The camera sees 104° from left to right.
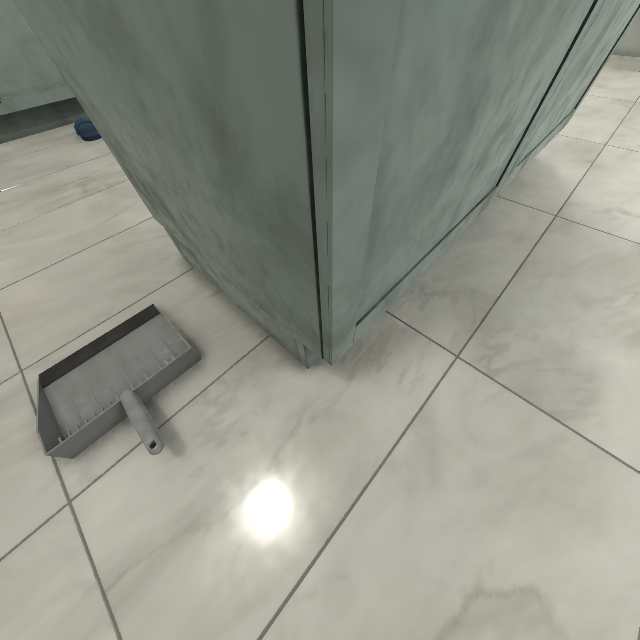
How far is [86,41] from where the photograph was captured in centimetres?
26.4

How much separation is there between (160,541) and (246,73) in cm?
52.5

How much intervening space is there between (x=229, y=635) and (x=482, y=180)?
74.9 cm

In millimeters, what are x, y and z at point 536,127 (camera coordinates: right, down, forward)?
(437, -389, 505)

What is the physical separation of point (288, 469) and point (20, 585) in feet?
1.203

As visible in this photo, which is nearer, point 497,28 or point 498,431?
point 497,28

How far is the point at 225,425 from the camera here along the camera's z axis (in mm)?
431

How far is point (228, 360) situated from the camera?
50.2 cm

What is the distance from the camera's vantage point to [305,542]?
1.118 feet

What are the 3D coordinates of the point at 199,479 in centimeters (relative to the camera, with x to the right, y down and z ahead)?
(-18.7, 24.7, 38.7)

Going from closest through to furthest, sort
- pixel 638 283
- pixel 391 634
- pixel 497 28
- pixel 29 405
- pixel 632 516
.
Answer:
pixel 497 28
pixel 391 634
pixel 632 516
pixel 29 405
pixel 638 283

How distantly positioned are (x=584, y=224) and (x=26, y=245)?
1.613 m

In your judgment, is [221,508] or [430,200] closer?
[430,200]

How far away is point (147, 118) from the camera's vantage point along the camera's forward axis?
10.93 inches

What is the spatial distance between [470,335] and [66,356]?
0.838m

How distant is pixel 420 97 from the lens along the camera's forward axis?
0.179 meters

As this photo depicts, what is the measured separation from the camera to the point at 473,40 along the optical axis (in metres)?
0.188

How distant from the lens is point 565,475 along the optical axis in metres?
0.373

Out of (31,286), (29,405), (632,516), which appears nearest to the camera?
(632,516)

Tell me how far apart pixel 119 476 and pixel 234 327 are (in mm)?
305

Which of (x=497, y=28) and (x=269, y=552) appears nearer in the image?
(x=497, y=28)

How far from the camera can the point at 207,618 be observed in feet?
0.999

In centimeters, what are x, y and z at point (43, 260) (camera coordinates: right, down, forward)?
(-77.5, -16.7, 70.1)
